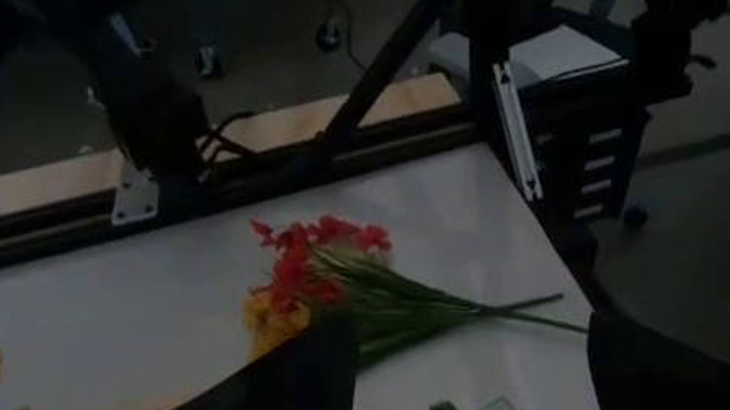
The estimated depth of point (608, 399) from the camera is 0.090 m.
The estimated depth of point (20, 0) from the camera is 0.308 m.
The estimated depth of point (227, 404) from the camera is 0.067 m.
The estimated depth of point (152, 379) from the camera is 0.487 m.
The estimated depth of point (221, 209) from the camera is 0.630 m.
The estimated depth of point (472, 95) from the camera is 0.621 m.
